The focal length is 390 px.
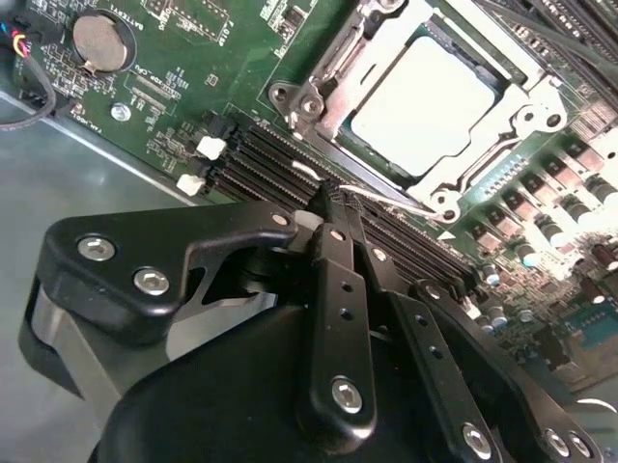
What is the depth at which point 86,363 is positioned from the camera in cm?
6.5

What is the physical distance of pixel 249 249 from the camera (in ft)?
0.344

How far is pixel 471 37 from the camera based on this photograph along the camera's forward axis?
135 millimetres

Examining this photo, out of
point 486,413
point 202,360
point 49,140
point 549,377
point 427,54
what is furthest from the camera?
point 549,377

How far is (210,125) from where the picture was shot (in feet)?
0.480

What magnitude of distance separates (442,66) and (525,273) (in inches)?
4.71

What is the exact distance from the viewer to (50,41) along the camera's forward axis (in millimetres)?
144

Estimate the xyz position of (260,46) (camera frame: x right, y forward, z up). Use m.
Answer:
(-0.018, 0.144, 0.069)

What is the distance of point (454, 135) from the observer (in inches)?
5.92

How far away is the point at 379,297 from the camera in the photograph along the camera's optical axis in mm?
103

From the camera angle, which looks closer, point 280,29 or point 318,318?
point 318,318

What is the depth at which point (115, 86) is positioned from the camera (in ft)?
0.515

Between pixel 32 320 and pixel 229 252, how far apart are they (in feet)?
0.140

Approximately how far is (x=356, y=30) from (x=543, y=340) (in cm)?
19.4

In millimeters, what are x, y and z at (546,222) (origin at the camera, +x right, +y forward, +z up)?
(112, 177, 3)

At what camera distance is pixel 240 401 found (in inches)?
2.40

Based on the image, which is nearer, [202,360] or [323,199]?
[202,360]

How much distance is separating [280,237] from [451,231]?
11.0 cm

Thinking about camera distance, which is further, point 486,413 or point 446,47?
point 446,47

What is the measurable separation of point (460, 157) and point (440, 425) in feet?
0.388

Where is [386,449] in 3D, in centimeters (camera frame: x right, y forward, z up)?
(1.3, 6.4, -3.7)

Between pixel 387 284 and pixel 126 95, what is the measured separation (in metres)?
0.131

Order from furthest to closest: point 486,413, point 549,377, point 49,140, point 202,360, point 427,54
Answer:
point 549,377
point 49,140
point 427,54
point 486,413
point 202,360
